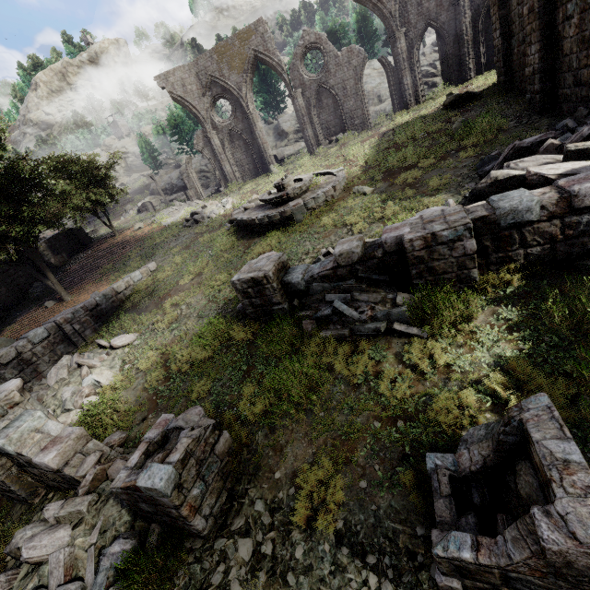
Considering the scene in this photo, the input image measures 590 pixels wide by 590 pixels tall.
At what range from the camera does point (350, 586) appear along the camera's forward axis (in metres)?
3.62

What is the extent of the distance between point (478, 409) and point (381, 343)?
2166mm

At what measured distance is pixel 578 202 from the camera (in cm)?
535

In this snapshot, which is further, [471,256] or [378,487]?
[471,256]

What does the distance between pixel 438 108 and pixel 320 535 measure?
848 inches

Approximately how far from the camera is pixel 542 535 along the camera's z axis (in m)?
2.21

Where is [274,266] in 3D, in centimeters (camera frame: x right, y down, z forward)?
(-56, -76, 801)

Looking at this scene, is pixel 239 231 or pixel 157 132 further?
pixel 157 132

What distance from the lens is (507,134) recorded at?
11438 millimetres

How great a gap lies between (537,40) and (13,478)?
20.4m

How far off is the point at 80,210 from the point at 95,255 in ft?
12.2

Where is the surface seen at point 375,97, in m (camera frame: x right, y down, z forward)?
(8.71, -21.35, 31.84)

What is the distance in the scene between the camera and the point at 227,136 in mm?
25531

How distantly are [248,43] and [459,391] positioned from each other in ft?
89.5

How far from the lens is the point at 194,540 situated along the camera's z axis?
15.2ft

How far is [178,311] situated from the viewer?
11.6 metres

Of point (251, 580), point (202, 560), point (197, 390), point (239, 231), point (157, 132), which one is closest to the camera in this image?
point (251, 580)

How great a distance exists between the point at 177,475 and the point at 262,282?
15.7 feet

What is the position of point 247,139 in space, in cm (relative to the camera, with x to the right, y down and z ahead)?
(-410, -1340, 2545)

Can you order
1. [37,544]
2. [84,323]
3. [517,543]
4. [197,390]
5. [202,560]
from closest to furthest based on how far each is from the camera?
[517,543]
[202,560]
[37,544]
[197,390]
[84,323]

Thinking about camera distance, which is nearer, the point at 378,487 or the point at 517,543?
the point at 517,543

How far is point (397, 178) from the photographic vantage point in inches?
504

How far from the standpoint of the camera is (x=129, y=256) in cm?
2094
